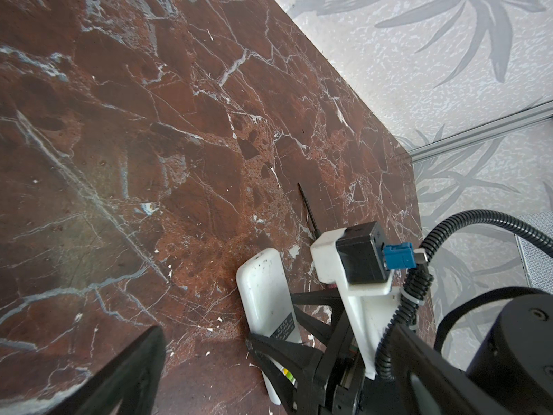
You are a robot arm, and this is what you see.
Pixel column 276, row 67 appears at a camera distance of 34.4 cm.
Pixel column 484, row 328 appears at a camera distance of 59.0 cm.
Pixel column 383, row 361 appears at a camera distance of 14.8 cm.
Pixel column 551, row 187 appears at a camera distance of 56.0 cm.
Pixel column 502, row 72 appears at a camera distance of 52.0 cm.
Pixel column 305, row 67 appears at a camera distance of 40.1 cm.
